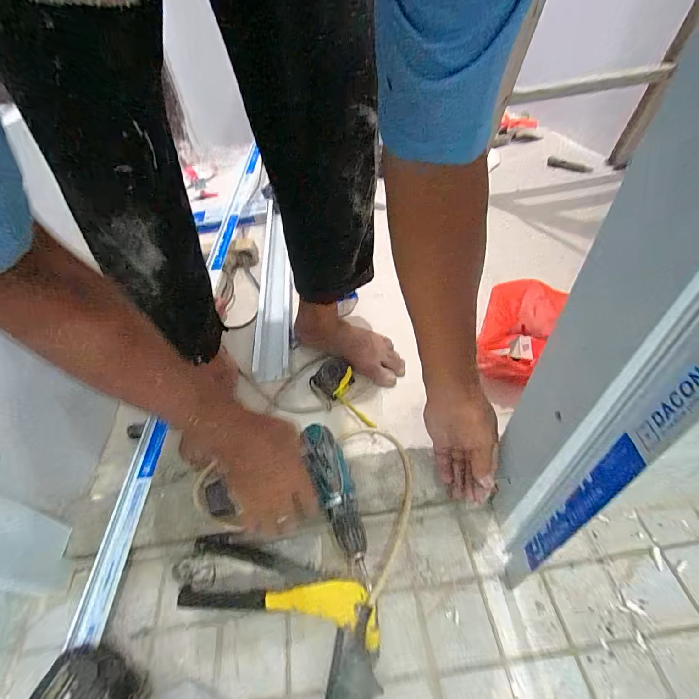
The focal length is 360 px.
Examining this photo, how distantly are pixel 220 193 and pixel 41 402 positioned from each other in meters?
1.20

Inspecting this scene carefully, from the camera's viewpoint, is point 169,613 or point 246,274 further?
point 246,274

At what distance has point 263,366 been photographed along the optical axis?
2.517 ft

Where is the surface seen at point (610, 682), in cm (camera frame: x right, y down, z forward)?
(28.9, 36.8, 39.7)

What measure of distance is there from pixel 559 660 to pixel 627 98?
1.56m

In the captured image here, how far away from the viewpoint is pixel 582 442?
0.958 ft

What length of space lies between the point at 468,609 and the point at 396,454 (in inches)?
8.26

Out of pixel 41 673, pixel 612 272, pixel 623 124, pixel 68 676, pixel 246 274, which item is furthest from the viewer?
pixel 623 124

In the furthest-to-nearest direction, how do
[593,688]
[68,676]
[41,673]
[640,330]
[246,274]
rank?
[246,274]
[41,673]
[593,688]
[68,676]
[640,330]

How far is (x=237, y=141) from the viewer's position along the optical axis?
151.6 cm

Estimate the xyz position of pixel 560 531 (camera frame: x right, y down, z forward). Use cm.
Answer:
(19.4, 16.8, 33.0)

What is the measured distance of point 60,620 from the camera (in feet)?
1.60

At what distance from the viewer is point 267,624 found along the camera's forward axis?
1.487ft

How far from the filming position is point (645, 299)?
238 mm

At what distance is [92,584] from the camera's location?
1.520 feet

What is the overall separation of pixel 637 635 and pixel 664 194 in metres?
0.49

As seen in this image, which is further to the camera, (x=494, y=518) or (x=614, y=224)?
(x=494, y=518)

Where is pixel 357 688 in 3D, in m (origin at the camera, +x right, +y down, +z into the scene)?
(0.009, 0.347, 0.368)

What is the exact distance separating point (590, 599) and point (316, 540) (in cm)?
35.7

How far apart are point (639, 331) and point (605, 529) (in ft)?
1.35

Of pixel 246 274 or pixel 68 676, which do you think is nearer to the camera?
pixel 68 676

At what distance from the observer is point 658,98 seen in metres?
1.02

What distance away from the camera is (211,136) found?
4.846 feet
